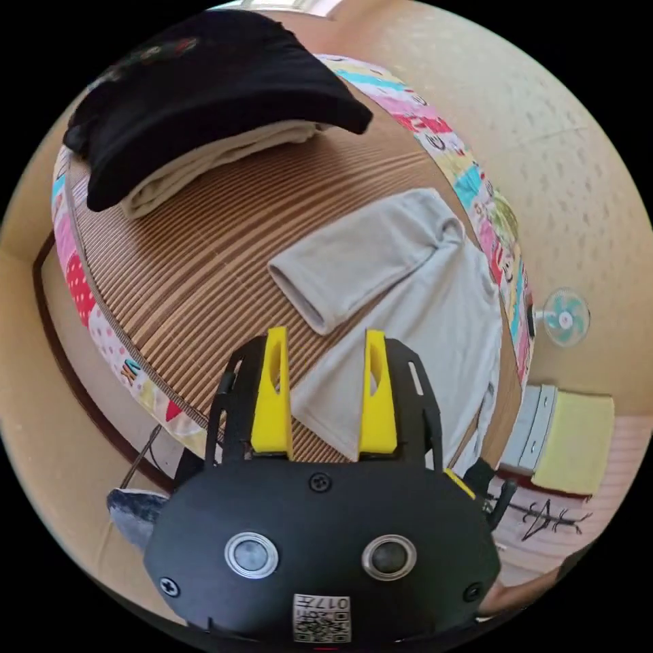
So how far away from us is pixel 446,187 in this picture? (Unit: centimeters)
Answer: 45.2 centimeters.
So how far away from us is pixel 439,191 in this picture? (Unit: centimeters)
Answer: 42.7 centimeters.
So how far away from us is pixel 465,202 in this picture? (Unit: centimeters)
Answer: 51.4 centimeters.
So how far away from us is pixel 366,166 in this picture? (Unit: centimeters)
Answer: 31.5 centimeters.
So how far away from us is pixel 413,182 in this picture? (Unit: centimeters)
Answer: 37.8 centimeters.
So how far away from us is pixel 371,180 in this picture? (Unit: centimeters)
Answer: 31.8 centimeters.
